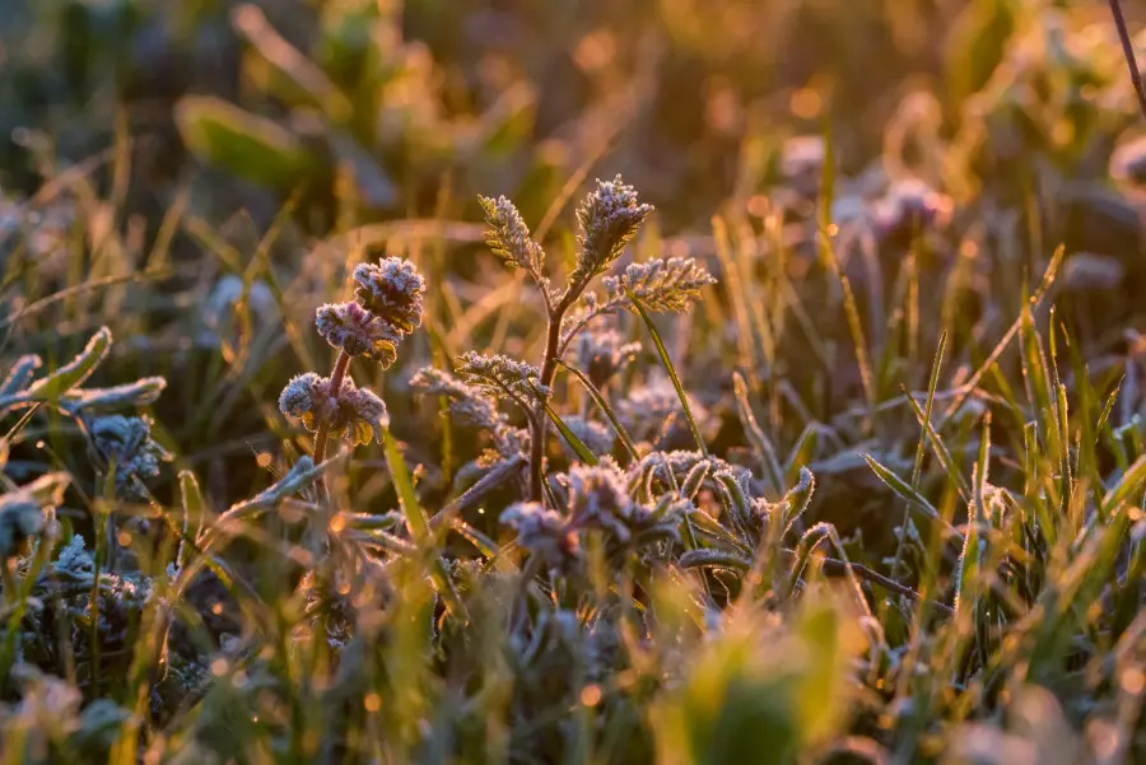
- the frost-covered plant at x=562, y=303 depth value: 31.0 cm.
- distance from camera to the green grass blade at x=670, y=372: 31.8 cm.
- the plant stem at x=545, y=382 depth estimate: 32.1 cm.
- the leaf at x=420, y=523 observed depth: 30.3 cm.
- the wildflower cluster at x=353, y=339 / the leaf at x=420, y=523 distance: 3.3 cm.
- depth at point x=335, y=615: 30.1 cm.
- spatial distance the plant stem at x=545, y=382 to the green grass blade at x=670, y=372: 2.1 cm.
